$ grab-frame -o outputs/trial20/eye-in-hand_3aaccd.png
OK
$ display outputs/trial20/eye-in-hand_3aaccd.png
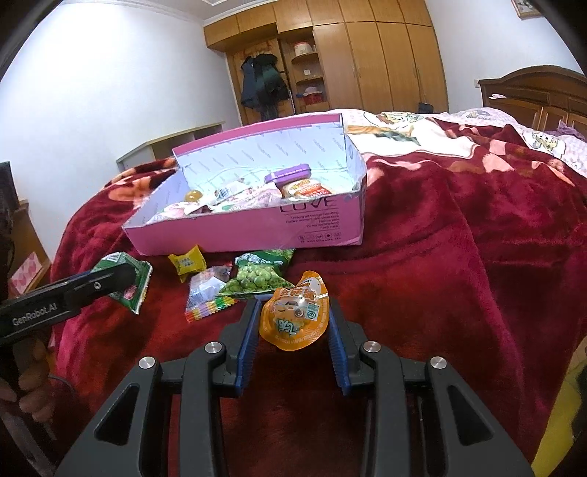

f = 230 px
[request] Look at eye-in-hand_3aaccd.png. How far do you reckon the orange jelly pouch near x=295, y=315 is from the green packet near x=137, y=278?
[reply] 13.3 cm
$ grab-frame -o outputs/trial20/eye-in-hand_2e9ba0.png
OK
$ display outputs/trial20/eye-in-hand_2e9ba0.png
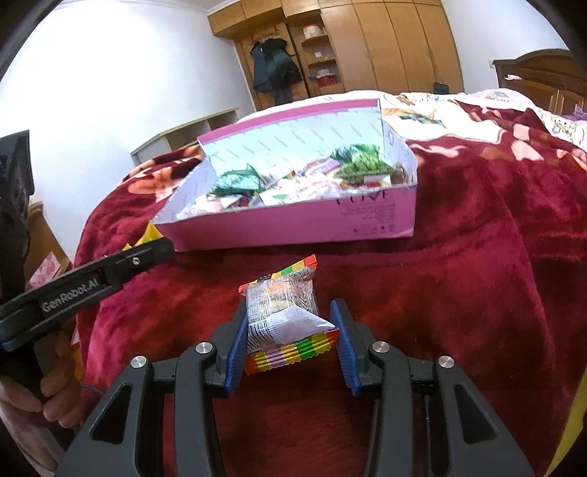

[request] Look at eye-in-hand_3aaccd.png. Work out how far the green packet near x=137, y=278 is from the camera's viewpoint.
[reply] 14.8 cm
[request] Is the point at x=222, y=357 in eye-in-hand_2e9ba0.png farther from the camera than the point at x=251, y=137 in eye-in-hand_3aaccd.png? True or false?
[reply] False
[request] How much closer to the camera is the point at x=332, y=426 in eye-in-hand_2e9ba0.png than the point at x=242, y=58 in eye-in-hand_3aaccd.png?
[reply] 246.9 cm
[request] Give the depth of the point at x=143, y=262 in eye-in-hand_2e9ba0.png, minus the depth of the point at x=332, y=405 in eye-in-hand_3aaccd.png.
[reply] 3.1 cm
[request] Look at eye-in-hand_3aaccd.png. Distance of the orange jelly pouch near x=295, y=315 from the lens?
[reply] 10.7 cm
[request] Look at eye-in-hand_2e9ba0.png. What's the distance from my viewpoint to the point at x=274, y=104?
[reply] 300.7 cm
